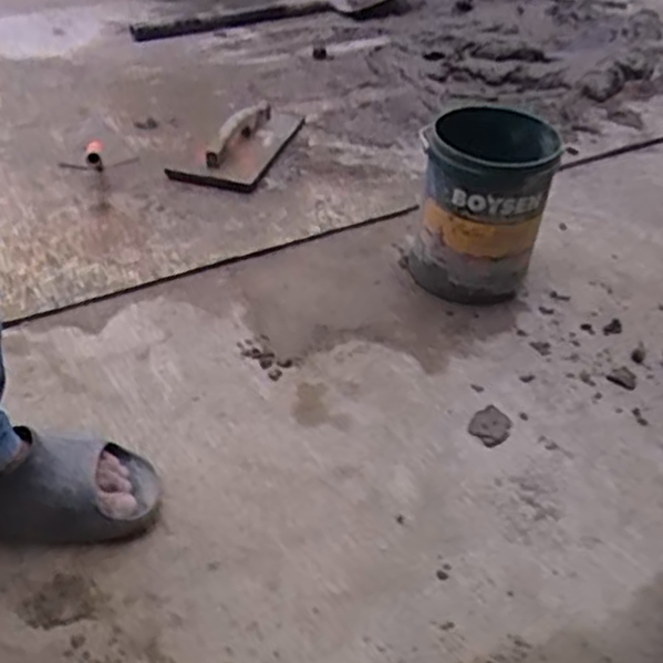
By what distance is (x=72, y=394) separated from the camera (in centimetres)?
91.5

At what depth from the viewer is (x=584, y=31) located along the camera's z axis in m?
1.788

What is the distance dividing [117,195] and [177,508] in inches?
24.24

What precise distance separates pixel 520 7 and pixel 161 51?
82.7 cm

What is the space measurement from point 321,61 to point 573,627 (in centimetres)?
131.1

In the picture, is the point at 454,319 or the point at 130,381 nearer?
the point at 130,381

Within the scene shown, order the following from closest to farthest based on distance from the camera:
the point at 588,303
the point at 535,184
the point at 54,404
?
1. the point at 54,404
2. the point at 535,184
3. the point at 588,303

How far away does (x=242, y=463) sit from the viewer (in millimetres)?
845

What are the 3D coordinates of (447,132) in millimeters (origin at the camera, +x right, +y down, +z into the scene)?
(145, -247, 1001)

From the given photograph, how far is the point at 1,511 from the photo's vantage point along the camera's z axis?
0.734 m

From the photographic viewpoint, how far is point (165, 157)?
1360mm

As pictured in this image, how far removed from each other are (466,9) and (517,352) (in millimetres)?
1177

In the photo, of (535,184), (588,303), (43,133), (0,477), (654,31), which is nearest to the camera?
(0,477)

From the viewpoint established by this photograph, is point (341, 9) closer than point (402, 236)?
No

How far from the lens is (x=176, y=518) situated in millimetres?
784

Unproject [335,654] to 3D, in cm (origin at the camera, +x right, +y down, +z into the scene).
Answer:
(0.4, 28.1, 67.0)

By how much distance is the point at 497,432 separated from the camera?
35.14 inches

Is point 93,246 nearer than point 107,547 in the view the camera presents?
No

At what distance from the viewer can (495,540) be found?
0.780 metres

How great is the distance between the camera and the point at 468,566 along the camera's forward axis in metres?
0.755

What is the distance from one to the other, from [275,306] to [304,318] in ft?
0.154

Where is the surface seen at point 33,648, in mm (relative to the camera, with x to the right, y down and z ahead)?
(-256, 271, 658)

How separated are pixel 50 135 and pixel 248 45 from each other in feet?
1.870
